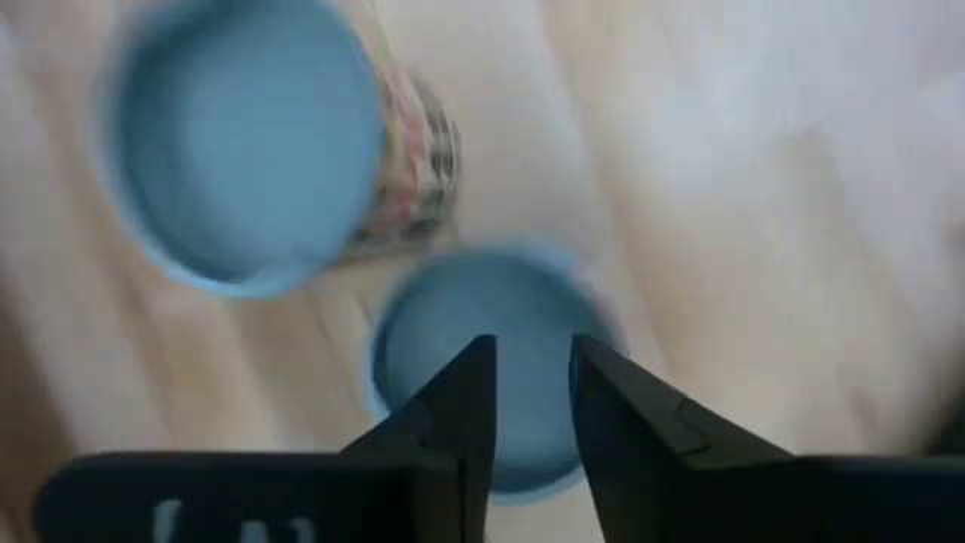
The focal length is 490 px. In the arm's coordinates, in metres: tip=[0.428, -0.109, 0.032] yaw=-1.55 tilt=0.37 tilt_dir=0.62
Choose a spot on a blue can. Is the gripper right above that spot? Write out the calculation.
Blue can: at (533, 350)
Where the gripper would land: (551, 330)
Error right in the picture: about -0.005 m
Error up in the picture: about -0.007 m
Picture right, in the arm's axes = (cos(yaw), sin(yaw)) = (cos(-1.55), sin(-1.55)) = (0.021, -1.000)
Picture up, in the arm's axes = (-sin(yaw), cos(yaw)) = (1.000, 0.021)
Move = error right * picture right + error up * picture up = -0.005 * (0.021, -1.000) + (-0.007) * (1.000, 0.021) = (-0.007, 0.005) m
Goal = tip + move = (0.428, -0.109) + (-0.007, 0.005) = (0.421, -0.104) m
Length of the move = sqrt((-0.007)^2 + 0.005^2) = 0.009 m
Lined up (within 0.02 m)? 0.009 < 0.02, so yes
